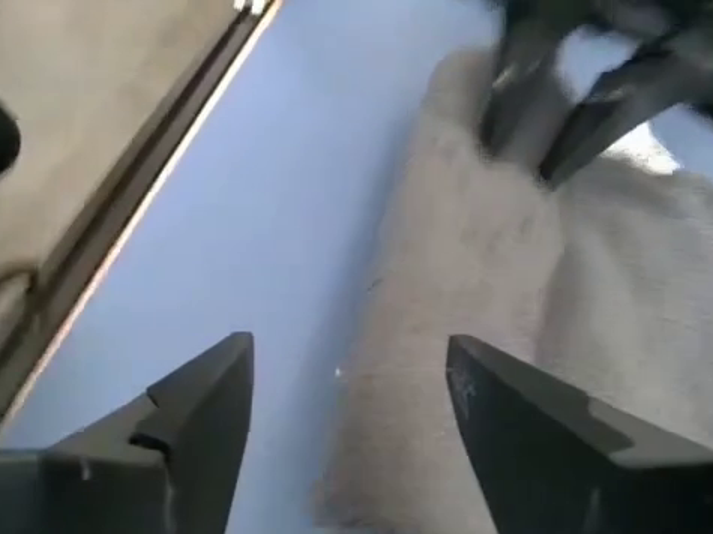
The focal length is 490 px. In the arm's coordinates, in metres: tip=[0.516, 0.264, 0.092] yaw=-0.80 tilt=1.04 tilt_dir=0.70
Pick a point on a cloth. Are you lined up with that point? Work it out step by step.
Cloth: pixel (592, 275)
Where the gripper would land if it went straight down: (308, 452)
Gap right in the image ≈ 0.132 m
Gap up in the image ≈ 0.085 m
Image right, in the arm's axes = (cos(yaw), sin(yaw)) = (cos(-0.80), sin(-0.80)) = (0.697, -0.717)
Image up, in the arm's axes = (-sin(yaw), cos(yaw)) = (0.717, 0.697)
Move = gap right × image right + gap up × image up = 0.132 × (0.697, -0.717) + 0.085 × (0.717, 0.697) = (0.153, -0.035) m
Target = tip + move = (0.516, 0.264) + (0.153, -0.035) = (0.669, 0.229) m
Length of the move = √(0.153² + (-0.035)²) = 0.157 m
Lined up (within 0.02 m)? 0.157 ≥ 0.02, so no
